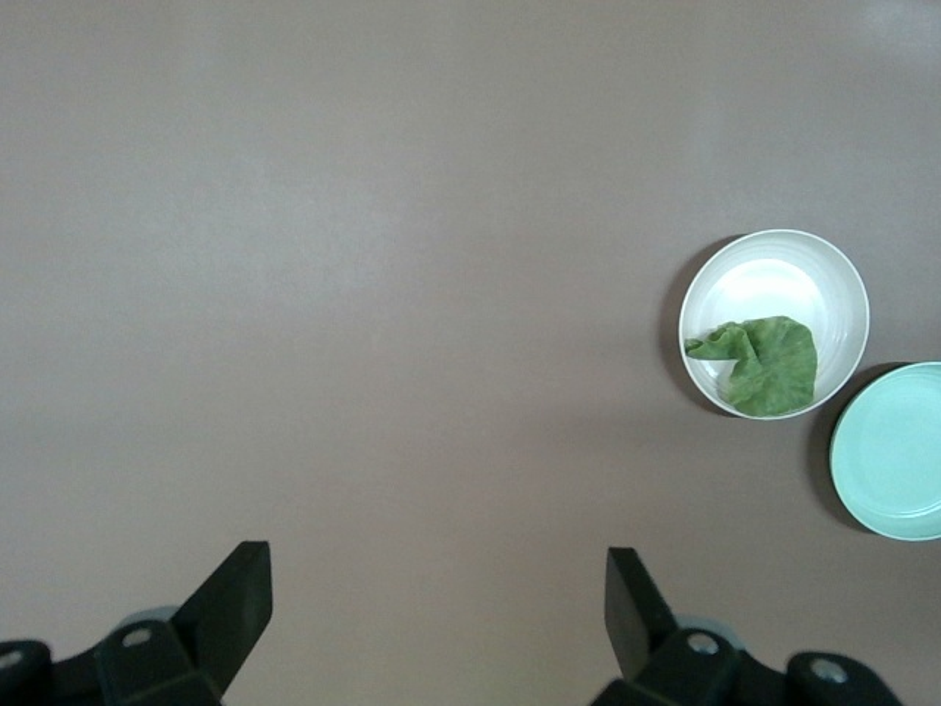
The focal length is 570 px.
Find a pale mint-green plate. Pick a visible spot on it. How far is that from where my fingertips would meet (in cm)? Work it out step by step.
Where the fingertips would meet: at (439, 574), depth ≈ 16.4 cm
Pale mint-green plate: at (887, 437), depth ≈ 62.3 cm
Ahead = object depth - fingertip depth = 62.3 - 16.4 = 45.9 cm
Right of the fingertips ≈ 46.5 cm
Down from the fingertips ≈ 2.4 cm
Straight-line distance = sqrt(ahead^2 + right^2 + down^2) = sqrt(45.9^2 + 46.5^2 + 2.4^2) = 65.4 cm
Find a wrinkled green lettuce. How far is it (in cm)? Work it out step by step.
Location: (772, 375)
Opposite edges: (746, 321), (759, 415)
Size in pixels = sqrt((759 - 746)^2 + (415 - 321)^2) = 95 px
Physical size ≈ 10.0 cm
Distance = focal length * physical size / size in pixels = 570 * 10.0 / 95 = 60.0 cm
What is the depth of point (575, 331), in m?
0.61
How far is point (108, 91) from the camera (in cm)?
57.5
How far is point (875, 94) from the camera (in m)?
0.58
